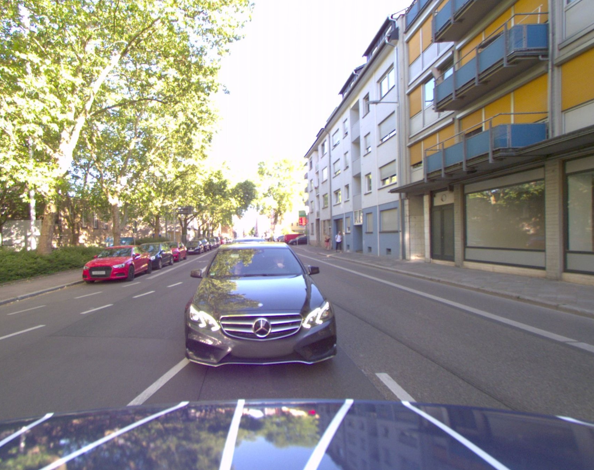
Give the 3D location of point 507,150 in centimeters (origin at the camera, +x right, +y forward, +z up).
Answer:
(574, 1028, 235)

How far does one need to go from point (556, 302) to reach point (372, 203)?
1536 cm

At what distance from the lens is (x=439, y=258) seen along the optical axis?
51.9 feet

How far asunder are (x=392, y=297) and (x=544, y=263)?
503cm

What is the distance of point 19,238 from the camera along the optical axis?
104 feet

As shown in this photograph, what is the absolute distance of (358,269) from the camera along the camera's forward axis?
54.0ft

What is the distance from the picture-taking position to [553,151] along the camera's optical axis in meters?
9.37

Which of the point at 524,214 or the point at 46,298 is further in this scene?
the point at 524,214

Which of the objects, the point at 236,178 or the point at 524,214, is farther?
the point at 236,178

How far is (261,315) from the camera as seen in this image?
3.46 metres

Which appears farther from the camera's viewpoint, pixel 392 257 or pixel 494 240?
pixel 392 257

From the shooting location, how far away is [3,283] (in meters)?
9.72

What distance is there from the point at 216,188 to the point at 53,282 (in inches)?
1060

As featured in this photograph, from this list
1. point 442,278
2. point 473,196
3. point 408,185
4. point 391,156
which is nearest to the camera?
point 442,278

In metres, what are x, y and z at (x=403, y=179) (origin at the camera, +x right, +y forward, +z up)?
(5.51, 18.80, 2.99)

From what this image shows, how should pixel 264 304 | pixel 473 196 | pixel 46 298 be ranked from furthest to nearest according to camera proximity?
pixel 473 196
pixel 46 298
pixel 264 304

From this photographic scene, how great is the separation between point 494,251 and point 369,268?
5803 millimetres

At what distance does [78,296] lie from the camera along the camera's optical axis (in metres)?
9.17

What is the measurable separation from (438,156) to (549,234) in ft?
14.2

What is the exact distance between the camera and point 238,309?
362cm

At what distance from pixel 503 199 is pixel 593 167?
4.99m

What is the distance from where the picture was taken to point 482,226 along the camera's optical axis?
1430 cm

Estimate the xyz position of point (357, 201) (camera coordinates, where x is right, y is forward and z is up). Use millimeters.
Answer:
(4408, 26184, 2586)
